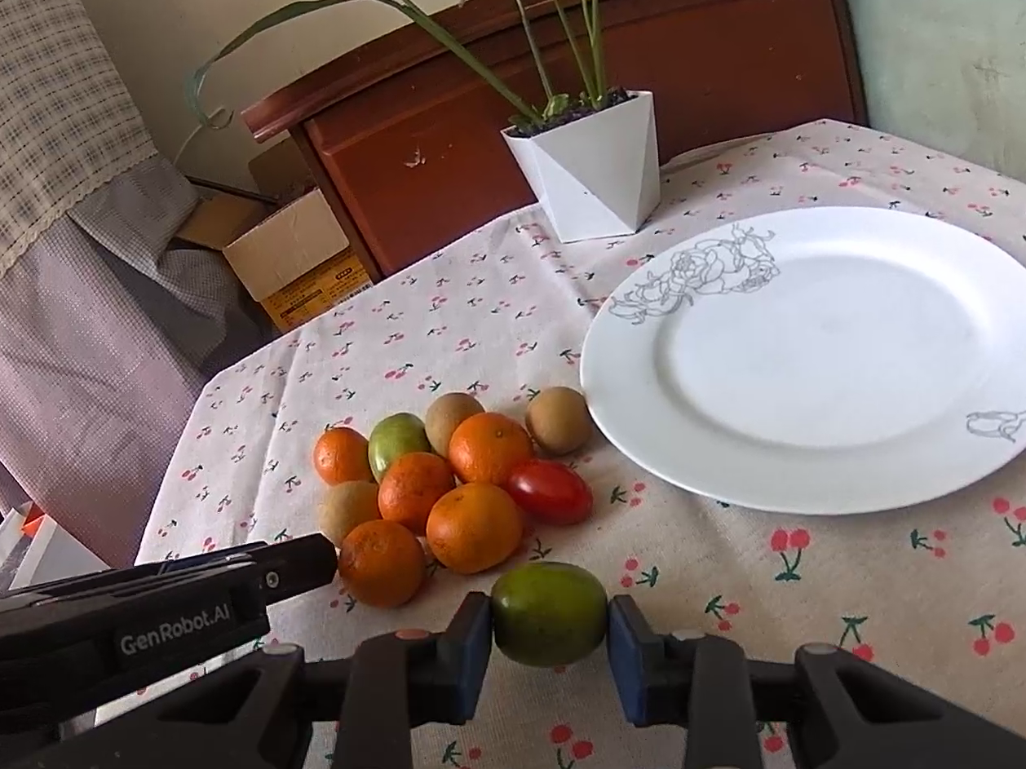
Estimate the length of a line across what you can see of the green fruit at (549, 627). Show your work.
Real span ≈ 2.5 cm
Opposite edges: (549, 561), (549, 667)
Span in the image = 667 - 561 = 106 px
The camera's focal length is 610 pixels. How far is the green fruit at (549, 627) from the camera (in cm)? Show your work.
Depth = focal length · real span / span in the image = 610 · 2.5 / 106 = 14.4 cm
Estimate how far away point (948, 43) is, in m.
0.28
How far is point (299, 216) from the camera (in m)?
0.52
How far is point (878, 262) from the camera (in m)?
0.25
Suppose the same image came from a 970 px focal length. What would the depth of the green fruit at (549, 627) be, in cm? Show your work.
Depth = focal length · real span / span in the image = 970 · 2.5 / 106 = 22.9 cm
